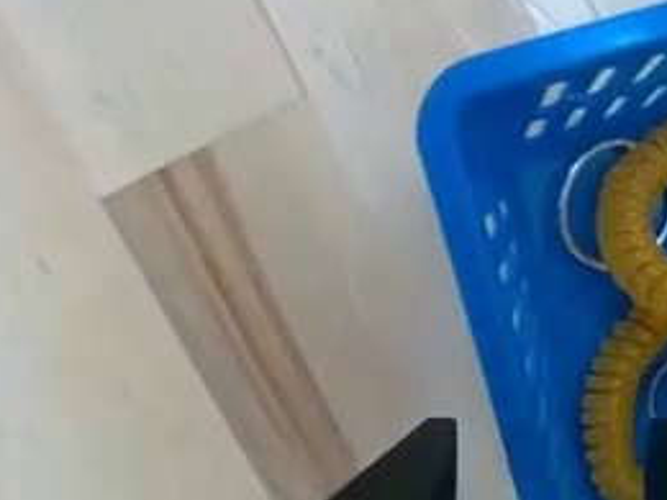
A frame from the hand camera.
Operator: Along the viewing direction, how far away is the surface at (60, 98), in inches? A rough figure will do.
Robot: 6
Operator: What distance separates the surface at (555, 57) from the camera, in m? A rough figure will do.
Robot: 0.10
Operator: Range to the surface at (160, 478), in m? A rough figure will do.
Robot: 0.17
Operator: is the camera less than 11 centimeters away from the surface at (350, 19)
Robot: No.
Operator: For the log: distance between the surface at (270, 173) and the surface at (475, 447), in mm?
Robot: 67
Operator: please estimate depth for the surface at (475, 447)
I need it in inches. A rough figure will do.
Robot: 6
